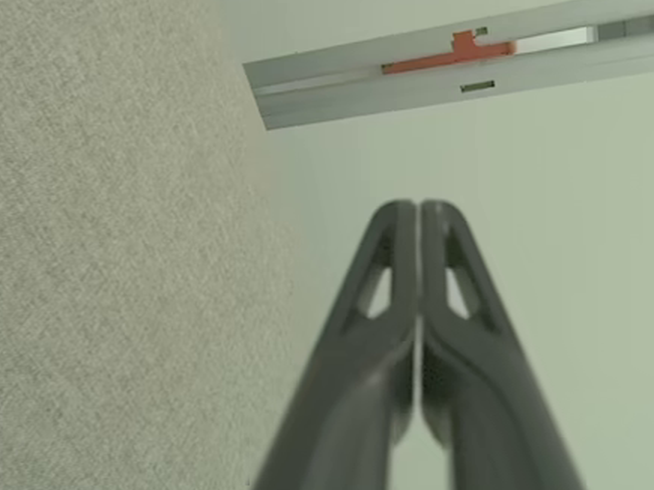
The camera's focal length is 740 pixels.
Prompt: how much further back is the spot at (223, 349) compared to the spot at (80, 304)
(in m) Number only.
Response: 0.095

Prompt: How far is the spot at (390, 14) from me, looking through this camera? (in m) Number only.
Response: 0.724

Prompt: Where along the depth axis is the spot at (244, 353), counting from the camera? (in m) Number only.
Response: 0.372

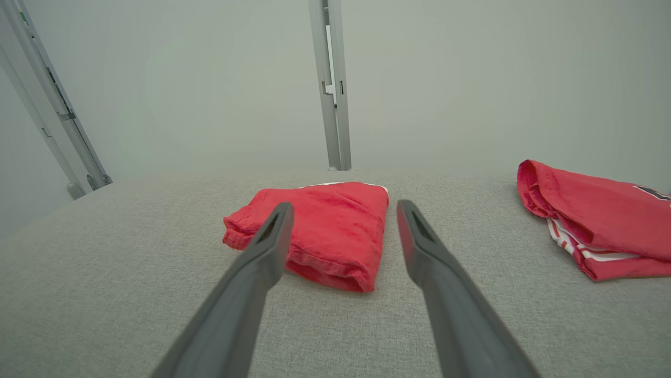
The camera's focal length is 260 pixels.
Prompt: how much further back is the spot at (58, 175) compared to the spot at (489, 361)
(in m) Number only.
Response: 0.901

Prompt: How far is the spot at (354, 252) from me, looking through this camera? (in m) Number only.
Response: 0.236

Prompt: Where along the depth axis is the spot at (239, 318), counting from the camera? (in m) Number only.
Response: 0.061

